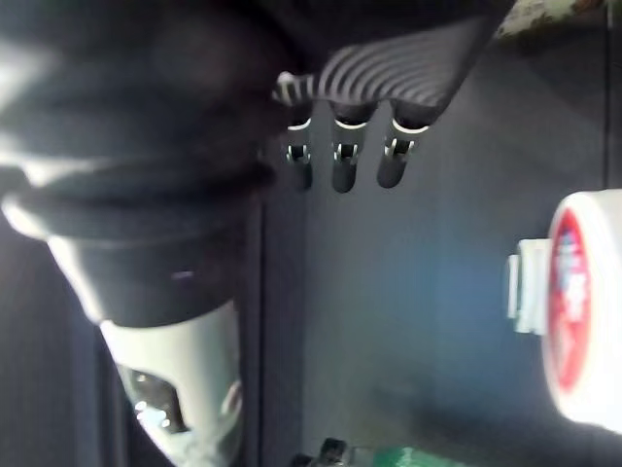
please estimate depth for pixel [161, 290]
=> approximately 61mm
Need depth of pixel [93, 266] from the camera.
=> approximately 55mm
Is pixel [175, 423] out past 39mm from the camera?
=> yes
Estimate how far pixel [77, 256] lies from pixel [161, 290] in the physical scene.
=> approximately 16mm
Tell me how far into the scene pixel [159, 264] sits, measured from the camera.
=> approximately 57mm
